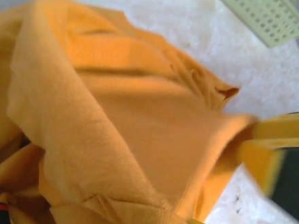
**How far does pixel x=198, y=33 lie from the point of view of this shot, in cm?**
around 42.3 cm

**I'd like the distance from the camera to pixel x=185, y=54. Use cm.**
around 35.0 cm

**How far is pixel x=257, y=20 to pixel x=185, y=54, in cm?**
around 23.6 cm

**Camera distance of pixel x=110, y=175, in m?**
around 0.079 m

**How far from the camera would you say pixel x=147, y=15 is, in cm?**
around 36.9 cm

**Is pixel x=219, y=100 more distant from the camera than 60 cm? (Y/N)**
N

